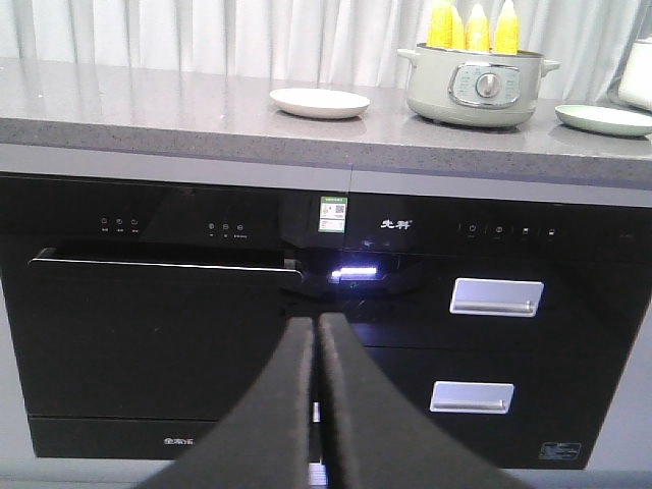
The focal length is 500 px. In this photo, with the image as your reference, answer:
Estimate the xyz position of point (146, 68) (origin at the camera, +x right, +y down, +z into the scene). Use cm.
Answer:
(-44.6, -41.5, 134.6)

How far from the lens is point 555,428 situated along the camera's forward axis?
3.532 ft

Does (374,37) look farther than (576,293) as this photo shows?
Yes

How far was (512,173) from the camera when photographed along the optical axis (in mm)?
826

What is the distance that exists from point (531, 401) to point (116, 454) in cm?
86.6

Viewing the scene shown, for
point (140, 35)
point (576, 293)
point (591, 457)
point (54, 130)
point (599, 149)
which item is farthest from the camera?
point (140, 35)

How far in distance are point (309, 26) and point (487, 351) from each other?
90.7 centimetres

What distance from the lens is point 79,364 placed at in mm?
952

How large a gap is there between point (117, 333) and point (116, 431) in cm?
24.3

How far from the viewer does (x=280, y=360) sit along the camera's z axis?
9.3cm

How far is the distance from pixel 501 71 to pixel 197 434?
911 mm

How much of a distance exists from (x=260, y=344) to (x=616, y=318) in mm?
681

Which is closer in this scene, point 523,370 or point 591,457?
point 523,370

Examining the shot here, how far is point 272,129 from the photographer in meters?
0.835

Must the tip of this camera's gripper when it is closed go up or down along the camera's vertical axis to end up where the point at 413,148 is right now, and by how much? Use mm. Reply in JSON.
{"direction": "up", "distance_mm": 152}

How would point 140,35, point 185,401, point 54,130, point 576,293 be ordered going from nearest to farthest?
1. point 54,130
2. point 576,293
3. point 185,401
4. point 140,35

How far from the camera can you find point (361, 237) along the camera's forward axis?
2.882 feet

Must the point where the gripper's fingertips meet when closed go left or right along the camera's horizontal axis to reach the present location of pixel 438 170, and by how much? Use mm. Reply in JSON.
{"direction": "right", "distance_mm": 205}

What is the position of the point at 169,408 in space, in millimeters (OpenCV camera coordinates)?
(-287, 366, 1007)

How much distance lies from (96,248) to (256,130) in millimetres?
340

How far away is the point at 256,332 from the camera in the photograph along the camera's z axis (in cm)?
94.5

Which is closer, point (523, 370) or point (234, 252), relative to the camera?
point (234, 252)

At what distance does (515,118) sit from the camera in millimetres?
917

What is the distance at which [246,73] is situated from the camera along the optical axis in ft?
4.488

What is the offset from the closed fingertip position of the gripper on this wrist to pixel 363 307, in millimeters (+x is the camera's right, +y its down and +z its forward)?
(92, 125, 814)

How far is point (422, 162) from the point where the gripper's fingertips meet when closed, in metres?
0.728

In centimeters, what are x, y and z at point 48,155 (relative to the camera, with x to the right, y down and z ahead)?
(-41.7, -10.8, 79.5)
